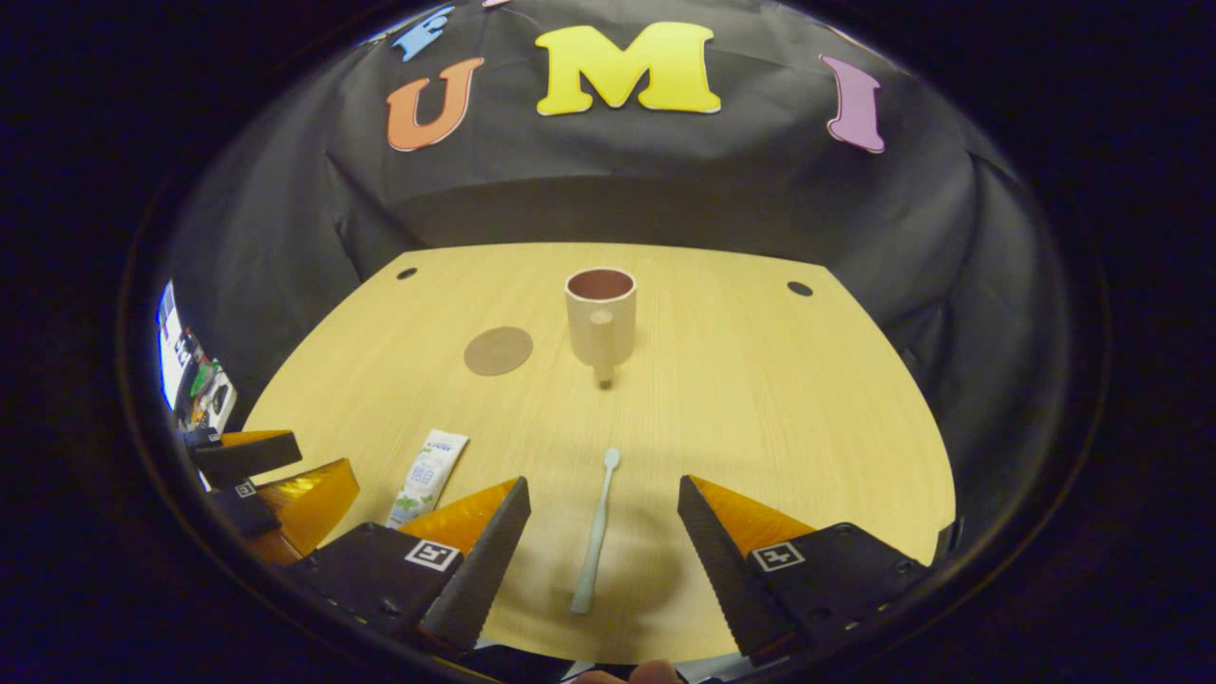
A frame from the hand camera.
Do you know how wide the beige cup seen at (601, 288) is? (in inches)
approx. 2.7 in
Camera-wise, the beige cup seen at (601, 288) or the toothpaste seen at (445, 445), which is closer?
the toothpaste
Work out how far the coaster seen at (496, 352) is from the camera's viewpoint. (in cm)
approx. 38.8 cm
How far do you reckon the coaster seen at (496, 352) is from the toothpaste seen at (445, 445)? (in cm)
approx. 15.8 cm
